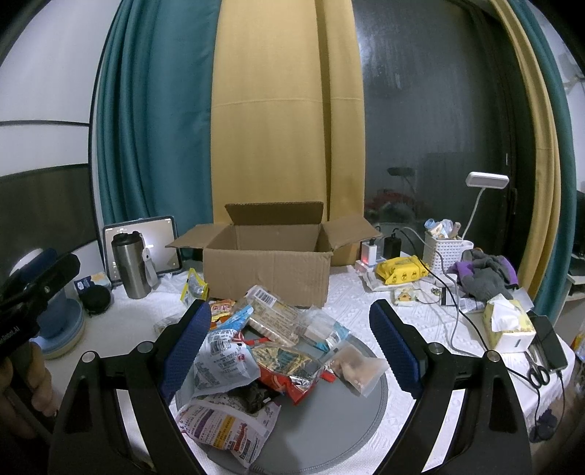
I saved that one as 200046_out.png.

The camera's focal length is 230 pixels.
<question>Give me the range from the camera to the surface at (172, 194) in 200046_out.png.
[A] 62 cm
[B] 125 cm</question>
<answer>[A]</answer>
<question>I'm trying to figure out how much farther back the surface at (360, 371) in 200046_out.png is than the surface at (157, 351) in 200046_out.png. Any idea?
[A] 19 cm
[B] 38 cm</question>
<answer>[A]</answer>
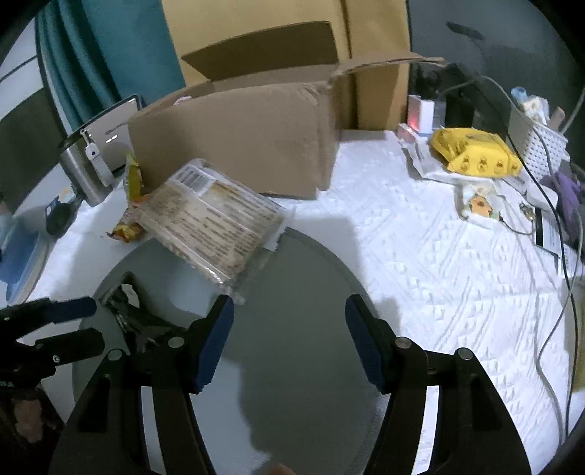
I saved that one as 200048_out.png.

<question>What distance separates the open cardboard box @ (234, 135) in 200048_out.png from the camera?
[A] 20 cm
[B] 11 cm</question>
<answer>[A]</answer>
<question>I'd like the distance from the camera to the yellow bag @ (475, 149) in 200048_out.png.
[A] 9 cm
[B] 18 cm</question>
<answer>[B]</answer>
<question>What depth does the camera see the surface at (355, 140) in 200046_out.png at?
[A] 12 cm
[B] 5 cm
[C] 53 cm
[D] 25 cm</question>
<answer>[C]</answer>
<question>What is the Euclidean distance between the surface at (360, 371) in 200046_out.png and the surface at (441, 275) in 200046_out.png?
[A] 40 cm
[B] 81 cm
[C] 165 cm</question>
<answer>[A]</answer>
